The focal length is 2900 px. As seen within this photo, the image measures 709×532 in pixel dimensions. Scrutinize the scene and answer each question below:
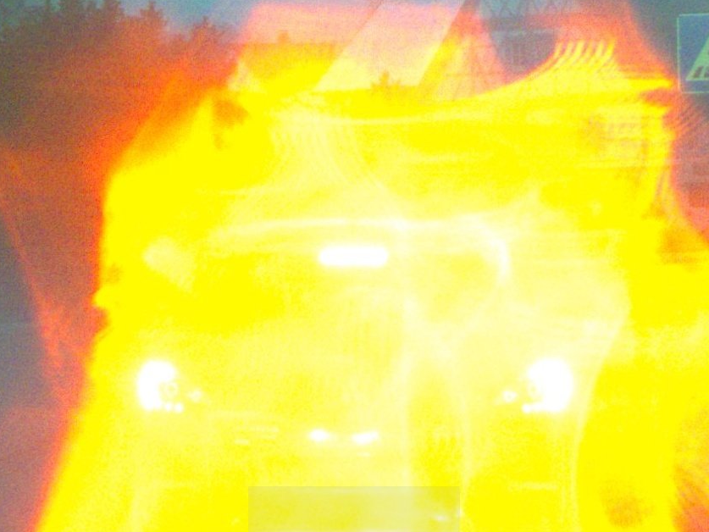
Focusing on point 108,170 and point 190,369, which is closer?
point 190,369

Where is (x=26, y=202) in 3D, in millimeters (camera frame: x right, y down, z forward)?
(-5012, -965, 44294)

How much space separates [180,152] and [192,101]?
0.90 m

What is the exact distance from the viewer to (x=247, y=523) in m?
9.39

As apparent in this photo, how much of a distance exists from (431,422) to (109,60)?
35706 mm

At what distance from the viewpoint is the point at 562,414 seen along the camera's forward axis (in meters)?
9.56

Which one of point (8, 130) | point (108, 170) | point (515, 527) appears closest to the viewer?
point (515, 527)

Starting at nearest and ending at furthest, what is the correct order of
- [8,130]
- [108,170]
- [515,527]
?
[515,527], [8,130], [108,170]

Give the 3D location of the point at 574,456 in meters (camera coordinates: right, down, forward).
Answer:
(0.72, 0.61, 9.48)

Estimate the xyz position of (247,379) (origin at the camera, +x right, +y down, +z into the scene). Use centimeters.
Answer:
(-35, 37, 948)

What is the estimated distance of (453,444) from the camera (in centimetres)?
944

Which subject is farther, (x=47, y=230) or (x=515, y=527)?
(x=47, y=230)

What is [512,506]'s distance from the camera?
30.8 feet

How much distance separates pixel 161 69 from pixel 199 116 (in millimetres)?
932

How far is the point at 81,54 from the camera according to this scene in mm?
44776

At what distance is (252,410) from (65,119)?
3453cm

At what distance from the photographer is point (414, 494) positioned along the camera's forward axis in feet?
30.7

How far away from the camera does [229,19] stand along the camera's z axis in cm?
4666

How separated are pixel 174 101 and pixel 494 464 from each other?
3580 centimetres

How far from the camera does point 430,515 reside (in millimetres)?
9385

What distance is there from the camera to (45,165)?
1719 inches

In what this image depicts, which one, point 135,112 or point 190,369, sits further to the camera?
point 135,112

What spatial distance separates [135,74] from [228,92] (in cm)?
937
